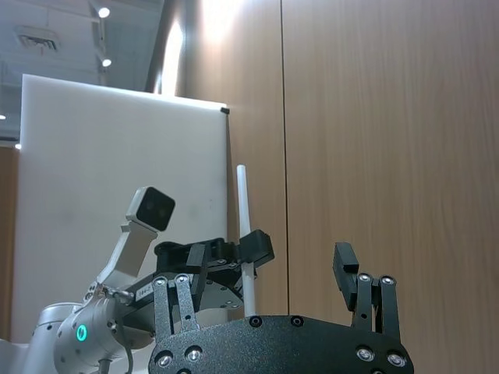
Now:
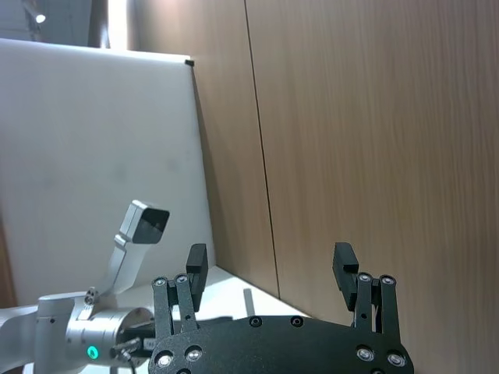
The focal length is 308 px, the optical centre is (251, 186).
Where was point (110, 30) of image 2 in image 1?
[163, 77]
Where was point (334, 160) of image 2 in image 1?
[366, 232]
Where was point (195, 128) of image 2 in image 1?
[223, 175]
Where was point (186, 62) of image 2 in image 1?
[222, 110]
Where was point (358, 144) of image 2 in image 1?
[396, 217]
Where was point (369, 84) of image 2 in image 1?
[413, 147]
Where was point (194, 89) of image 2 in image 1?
[226, 137]
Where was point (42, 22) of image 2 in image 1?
[108, 66]
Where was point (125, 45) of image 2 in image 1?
[174, 91]
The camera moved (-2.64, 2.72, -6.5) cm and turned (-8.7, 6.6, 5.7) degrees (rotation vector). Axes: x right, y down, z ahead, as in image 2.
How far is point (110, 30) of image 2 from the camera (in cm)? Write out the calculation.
In image 1: (163, 77)
Lens distortion: small
Without the rotation = (163, 77) rotated by (8.7, -6.6, -5.7) degrees = (101, 27)
Parallax in x = 101 - 110 = -9 px, too small to triangulate
Estimated depth ~ 242.2 cm
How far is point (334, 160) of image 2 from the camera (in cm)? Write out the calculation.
In image 1: (366, 232)
Lens distortion: small
Without the rotation = (366, 232) rotated by (8.7, -6.6, -5.7) degrees = (328, 175)
Parallax in y = 175 - 160 = 15 px
Pixels from centre = 175 - 186 = -11 px
Depth = (focal length * move down - pixels from centre * move ahead) / parallax = (308 * 2.72 - (-11) * (-6.5)) / 15 = (837.76 - 71.5) / 15 = 766.26 / 15 = 51.1 cm
